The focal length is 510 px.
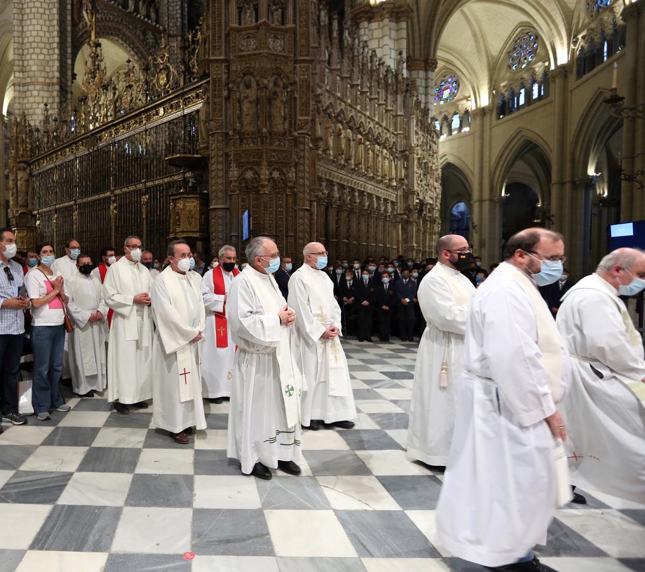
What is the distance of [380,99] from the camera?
52.4 ft

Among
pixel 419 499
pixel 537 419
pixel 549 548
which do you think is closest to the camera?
pixel 537 419

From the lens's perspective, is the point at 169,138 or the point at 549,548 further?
the point at 169,138

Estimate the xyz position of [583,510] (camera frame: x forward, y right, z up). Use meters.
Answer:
(3.49, 1.78, -1.53)

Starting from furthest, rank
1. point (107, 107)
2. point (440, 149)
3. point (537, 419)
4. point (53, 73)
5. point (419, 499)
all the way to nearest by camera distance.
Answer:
point (440, 149)
point (53, 73)
point (107, 107)
point (419, 499)
point (537, 419)

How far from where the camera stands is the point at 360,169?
47.2ft

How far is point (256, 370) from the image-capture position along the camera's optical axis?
393 cm

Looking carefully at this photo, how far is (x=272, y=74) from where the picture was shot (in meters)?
10.8

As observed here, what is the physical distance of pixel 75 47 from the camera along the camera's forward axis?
819 inches

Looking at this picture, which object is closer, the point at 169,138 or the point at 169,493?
the point at 169,493

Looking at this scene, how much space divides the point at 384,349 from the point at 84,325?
220 inches

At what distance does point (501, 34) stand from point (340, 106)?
68.4 ft

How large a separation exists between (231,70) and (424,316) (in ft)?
27.7

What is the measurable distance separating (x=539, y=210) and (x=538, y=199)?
3147 mm

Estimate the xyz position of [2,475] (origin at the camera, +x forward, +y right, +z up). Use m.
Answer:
(3.83, -2.40, -1.41)

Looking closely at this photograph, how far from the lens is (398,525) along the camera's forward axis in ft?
10.4

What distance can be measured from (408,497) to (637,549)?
1.37 meters

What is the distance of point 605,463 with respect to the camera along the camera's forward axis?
3.32 m

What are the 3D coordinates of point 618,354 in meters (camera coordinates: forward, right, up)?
(3.18, 1.84, -0.42)

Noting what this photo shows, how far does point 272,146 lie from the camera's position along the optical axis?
10.8 m

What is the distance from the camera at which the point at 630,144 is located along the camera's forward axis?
53.2 ft

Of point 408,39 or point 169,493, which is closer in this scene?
point 169,493

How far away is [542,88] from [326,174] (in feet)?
63.6
